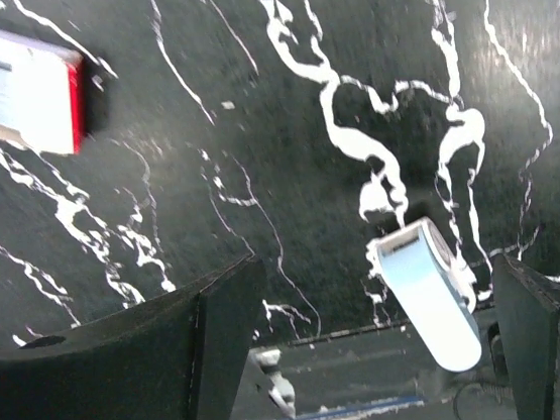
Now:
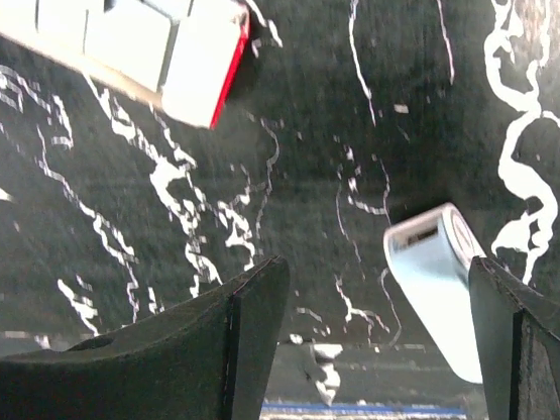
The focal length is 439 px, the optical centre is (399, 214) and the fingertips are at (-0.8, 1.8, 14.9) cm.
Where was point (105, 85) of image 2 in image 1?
out of view
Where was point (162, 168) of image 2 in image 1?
[63, 205]
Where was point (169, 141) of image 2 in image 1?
[60, 180]
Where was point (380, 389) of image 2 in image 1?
[333, 389]
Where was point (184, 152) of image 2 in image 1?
[75, 187]
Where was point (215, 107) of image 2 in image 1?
[72, 135]
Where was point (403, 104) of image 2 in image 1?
[227, 101]
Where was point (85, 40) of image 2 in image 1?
out of view
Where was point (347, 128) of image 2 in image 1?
[193, 133]
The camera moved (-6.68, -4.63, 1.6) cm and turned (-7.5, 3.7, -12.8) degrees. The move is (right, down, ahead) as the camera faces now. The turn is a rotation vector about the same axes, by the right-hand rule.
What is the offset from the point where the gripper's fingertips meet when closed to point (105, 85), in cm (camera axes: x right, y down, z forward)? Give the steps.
Match in image 1: out of view, so can't triangulate
Depth ≈ 14.7 cm
Right of the camera ≈ -10.0 cm
Down from the camera ≈ -4.4 cm
From the fingertips = (right, down, depth) - fingertips = (-10.0, -4.4, 14.7) - (-0.8, 1.8, 14.9) = (-9.2, -6.2, -0.2) cm
Would closing now pinch that exact spot? no
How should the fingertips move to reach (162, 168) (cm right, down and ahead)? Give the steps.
Match in image 1: (63, 205)
Lens distortion: small
With the camera's turn undone = (63, 205) rotated by (7.5, -3.7, 12.8) degrees = (25, 61)
Shift in x = 25 - 162 = -137 px
Pixels from centre = 25 - 399 = -374 px
Depth = (focal length × move right - pixels from centre × move ahead) / shift = (439 × (-6.68) - (-374) × 1.6) / (-137) = (-2932.52 - (-598.4)) / (-137) = -2334.12 / (-137) = 17.0 cm
Right of the camera = (x - centre x) × depth / focal length = (162 - 399) × 17.0 / 439 = -9.2 cm
Down from the camera = (y - centre y) × depth / focal length = (168 - 214) × 17.0 / 439 = -1.8 cm
From the fingertips = (right, down, depth) - fingertips = (-9.2, -1.8, 17.0) - (-0.8, 1.8, 14.9) = (-8.4, -3.6, 2.1) cm
Would closing now pinch that exact spot? no
